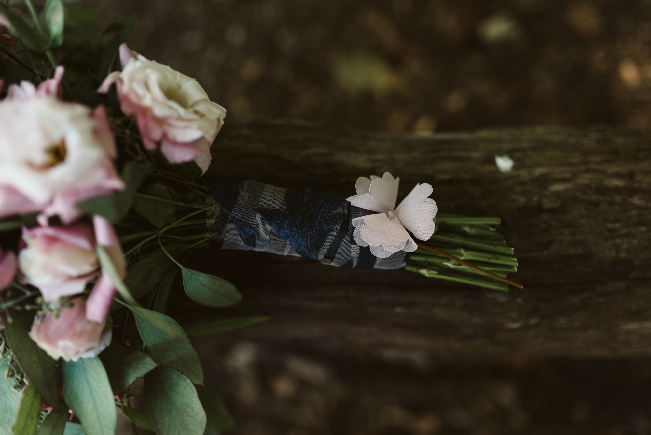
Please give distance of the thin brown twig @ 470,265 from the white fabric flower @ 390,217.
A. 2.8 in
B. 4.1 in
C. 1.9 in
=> C. 1.9 in
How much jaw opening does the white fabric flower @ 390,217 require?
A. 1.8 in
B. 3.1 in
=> A. 1.8 in
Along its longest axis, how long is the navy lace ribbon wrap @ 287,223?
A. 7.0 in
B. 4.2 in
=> B. 4.2 in
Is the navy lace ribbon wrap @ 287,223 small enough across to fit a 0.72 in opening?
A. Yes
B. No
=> B. No
